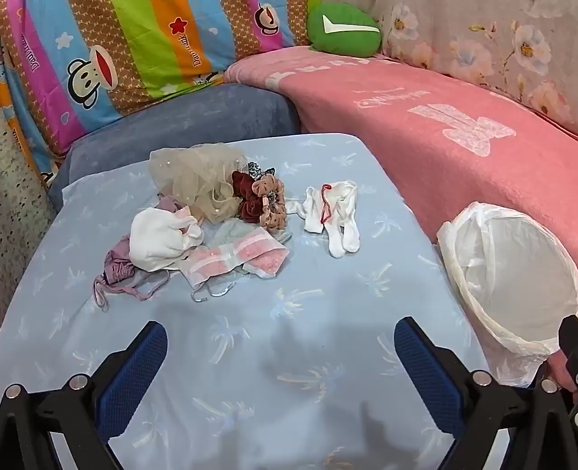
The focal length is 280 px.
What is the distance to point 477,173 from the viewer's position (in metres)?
0.39

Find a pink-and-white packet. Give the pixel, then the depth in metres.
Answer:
(230, 262), 0.300 metres

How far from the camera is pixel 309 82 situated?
2.365ft

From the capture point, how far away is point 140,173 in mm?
511

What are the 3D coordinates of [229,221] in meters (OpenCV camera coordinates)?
(-0.080, -0.018, 0.365)

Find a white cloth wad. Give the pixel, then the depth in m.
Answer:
(160,239), 0.297 m

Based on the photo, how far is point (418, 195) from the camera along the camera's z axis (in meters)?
0.52

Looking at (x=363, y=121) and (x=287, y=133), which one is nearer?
(x=363, y=121)

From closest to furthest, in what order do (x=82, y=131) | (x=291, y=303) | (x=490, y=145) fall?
1. (x=291, y=303)
2. (x=490, y=145)
3. (x=82, y=131)

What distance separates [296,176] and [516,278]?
436mm

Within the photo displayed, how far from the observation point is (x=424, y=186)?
50.0 centimetres

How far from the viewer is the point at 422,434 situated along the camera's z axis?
17.2cm

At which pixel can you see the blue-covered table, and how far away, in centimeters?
(230, 398), 21.1 centimeters

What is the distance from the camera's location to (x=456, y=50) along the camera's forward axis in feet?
2.51

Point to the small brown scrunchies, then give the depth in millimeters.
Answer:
[270,184], 349 millimeters

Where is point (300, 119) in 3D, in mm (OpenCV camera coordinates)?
(36, -363, 819)

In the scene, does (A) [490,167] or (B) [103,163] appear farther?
(B) [103,163]

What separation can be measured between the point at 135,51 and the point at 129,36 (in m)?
0.07

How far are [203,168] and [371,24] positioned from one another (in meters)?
1.23

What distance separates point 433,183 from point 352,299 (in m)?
0.34

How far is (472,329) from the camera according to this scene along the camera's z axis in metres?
0.24
